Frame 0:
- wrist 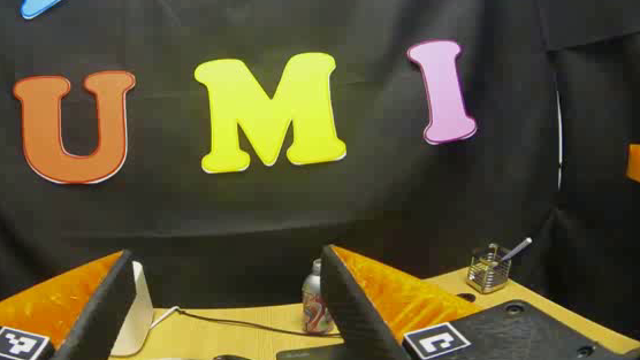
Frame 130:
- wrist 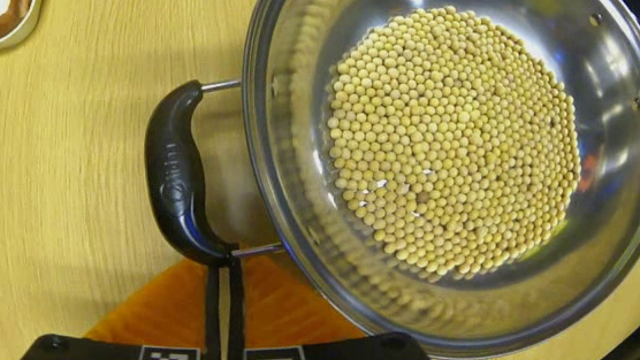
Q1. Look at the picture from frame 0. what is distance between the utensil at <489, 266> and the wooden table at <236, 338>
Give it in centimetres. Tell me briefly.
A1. approx 52.1 centimeters

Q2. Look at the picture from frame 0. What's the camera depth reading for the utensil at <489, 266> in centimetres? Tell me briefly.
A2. Close to 70.0 centimeters.

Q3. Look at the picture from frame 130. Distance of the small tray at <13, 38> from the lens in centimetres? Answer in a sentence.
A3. I'd say 17.6 centimeters.

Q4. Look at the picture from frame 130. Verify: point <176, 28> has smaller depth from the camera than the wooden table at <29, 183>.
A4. No

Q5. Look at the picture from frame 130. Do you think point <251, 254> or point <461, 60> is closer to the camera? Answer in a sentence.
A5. That would be point <251, 254>.

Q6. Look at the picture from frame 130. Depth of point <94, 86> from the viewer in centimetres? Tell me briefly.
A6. 19.6 centimeters from the camera.

